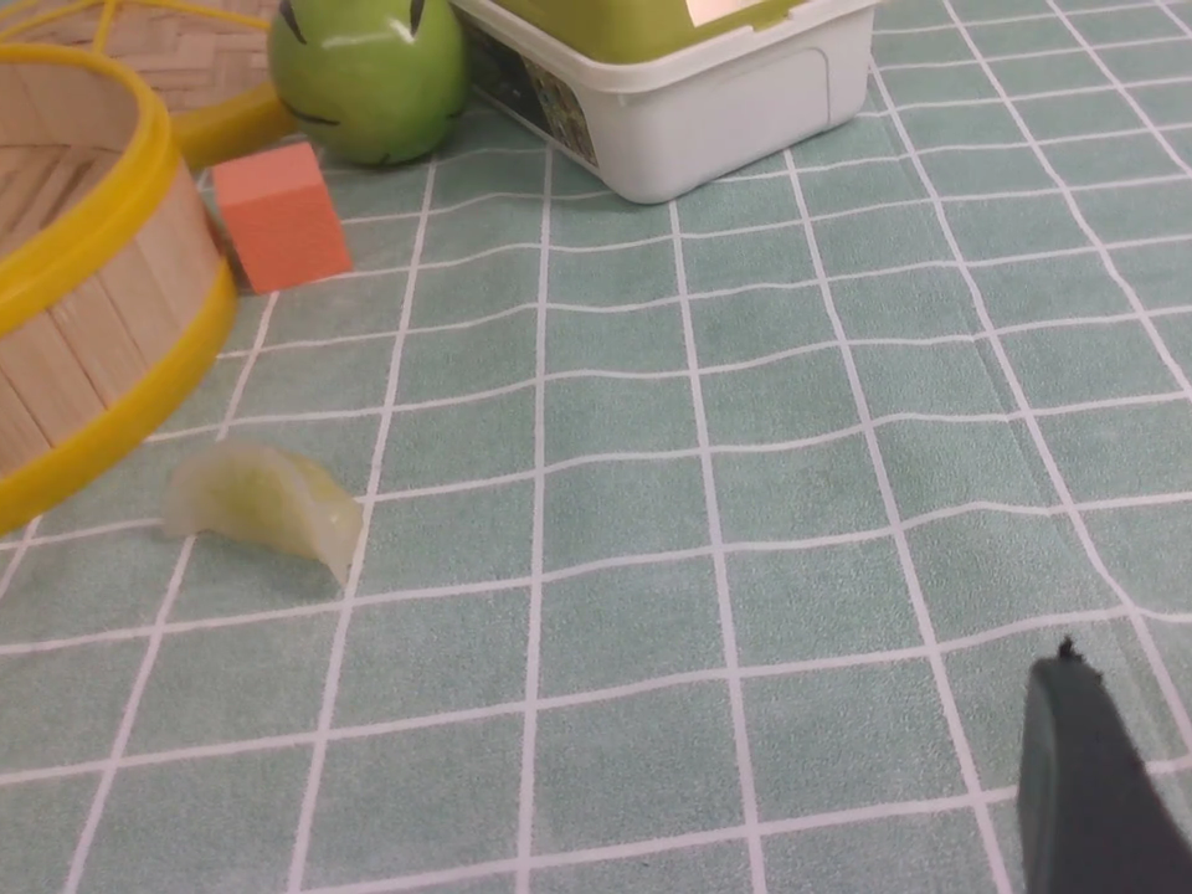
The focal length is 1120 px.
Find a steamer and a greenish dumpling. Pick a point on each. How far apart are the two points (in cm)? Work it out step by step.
Steamer: at (66, 337), depth ≈ 32.1 cm
Greenish dumpling: at (267, 503), depth ≈ 30.1 cm
Gap across the image ≈ 8.0 cm
Depth gap = 32.1 - 30.1 = 2.0 cm
Total distance = sqrt(gap across the image^2 + depth gap^2) = sqrt(8.0^2 + 2.0^2) = 8.2 cm
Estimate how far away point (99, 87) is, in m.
0.408
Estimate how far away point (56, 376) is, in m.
0.321
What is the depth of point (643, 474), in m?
0.325
